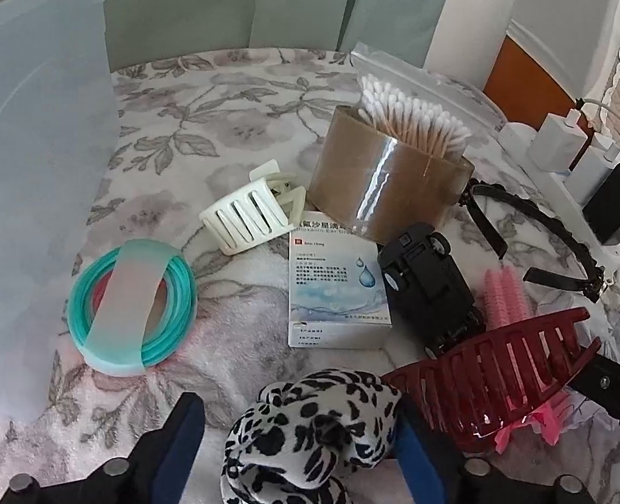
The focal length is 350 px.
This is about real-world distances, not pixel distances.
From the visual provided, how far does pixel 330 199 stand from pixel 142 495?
14.4 cm

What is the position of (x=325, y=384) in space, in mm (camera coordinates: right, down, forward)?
(5, 38, 94)

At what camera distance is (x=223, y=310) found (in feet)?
0.523

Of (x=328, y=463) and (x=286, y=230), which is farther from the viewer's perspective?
(x=286, y=230)

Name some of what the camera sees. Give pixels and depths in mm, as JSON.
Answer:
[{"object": "floral fleece-covered table", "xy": [239, 103], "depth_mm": 292}, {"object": "black-and-white leopard-print fabric scrunchie", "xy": [300, 464], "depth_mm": 77}]

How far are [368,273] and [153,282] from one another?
0.094m

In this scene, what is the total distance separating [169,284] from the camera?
0.139 m

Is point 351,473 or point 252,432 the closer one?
point 252,432

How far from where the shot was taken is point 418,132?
0.153m

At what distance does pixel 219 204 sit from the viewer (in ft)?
0.540

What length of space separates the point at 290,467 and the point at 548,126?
0.310 metres

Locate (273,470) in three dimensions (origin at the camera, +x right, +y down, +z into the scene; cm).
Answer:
(-0.9, 5.8, 7.8)

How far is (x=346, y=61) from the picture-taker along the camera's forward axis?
38.2 centimetres

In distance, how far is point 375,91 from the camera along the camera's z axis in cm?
15.0

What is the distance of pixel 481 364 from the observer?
0.104 metres

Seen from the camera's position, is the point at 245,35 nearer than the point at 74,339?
No

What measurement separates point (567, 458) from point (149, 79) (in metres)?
0.505

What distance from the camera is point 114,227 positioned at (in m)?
0.190
